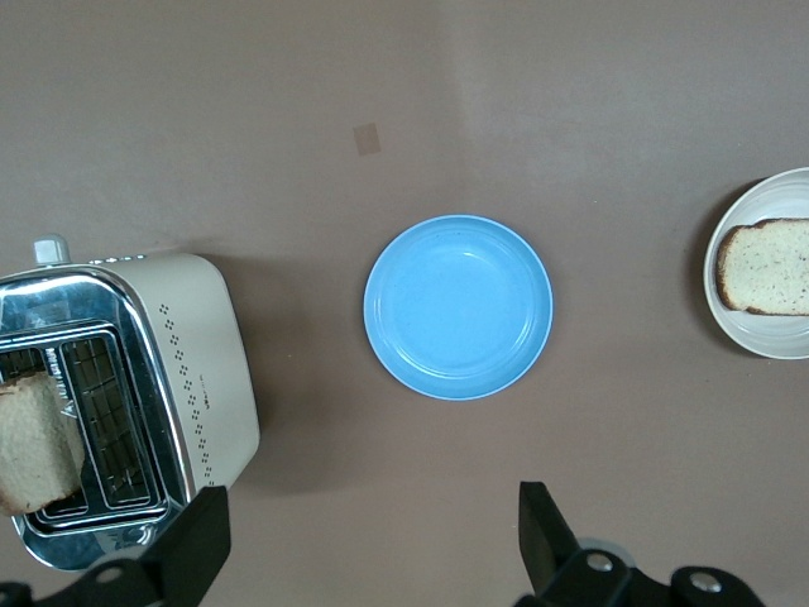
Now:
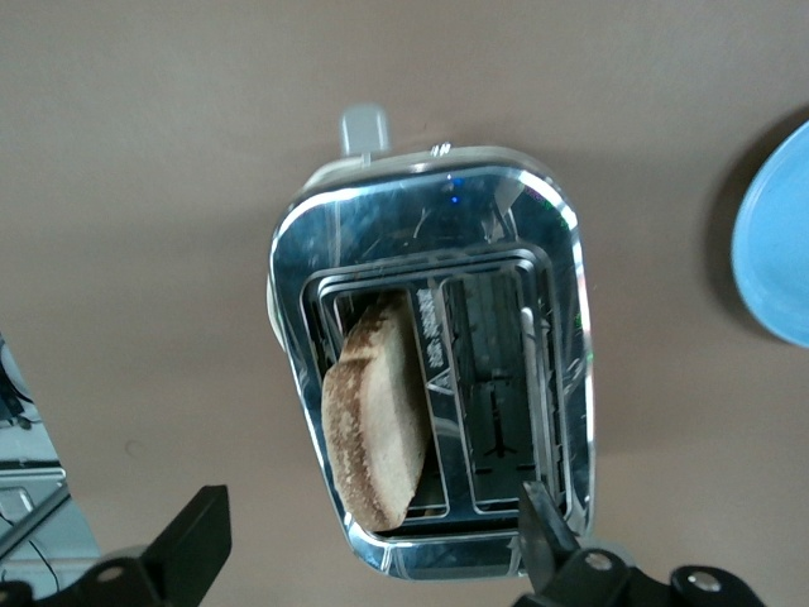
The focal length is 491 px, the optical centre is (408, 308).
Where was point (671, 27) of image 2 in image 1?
[309, 181]
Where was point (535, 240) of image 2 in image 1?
[108, 318]
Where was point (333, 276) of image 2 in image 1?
out of view
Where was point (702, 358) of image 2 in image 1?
[376, 410]
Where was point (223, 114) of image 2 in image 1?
[12, 233]
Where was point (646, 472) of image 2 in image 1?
[354, 506]
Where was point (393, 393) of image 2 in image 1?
[34, 418]
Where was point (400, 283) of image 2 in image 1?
[33, 345]
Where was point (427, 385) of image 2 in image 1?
[61, 412]
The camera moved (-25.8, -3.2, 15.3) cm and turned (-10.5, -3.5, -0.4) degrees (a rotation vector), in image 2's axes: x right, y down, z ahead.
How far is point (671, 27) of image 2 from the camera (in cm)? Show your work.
Match in image 1: (309, 181)
Lens distortion: small
Corrected for the turn = (309, 181) rotated by (10.5, 3.5, 0.4) degrees = (336, 80)
Parallax in x = 336 - 671 = -335 px
Pixels from centre = 336 - 408 = -72 px
Depth = (focal length · move right - pixels from centre · move ahead) / parallax = (491 · (-25.8) - (-72) · 15.3) / (-335) = (-12667.8 - (-1101.6)) / (-335) = -11566.2 / (-335) = 34.5 cm
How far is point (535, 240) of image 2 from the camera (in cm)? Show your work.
Match in image 1: (108, 318)
Lens distortion: small
Corrected for the turn = (108, 318) rotated by (10.5, 3.5, 0.4) degrees = (144, 227)
Parallax in x = 144 - 535 = -391 px
Pixels from centre = 144 - 408 = -264 px
Depth = (focal length · move right - pixels from centre · move ahead) / parallax = (491 · (-25.8) - (-264) · 15.3) / (-391) = (-12667.8 - (-4039.2)) / (-391) = -8628.6 / (-391) = 22.1 cm
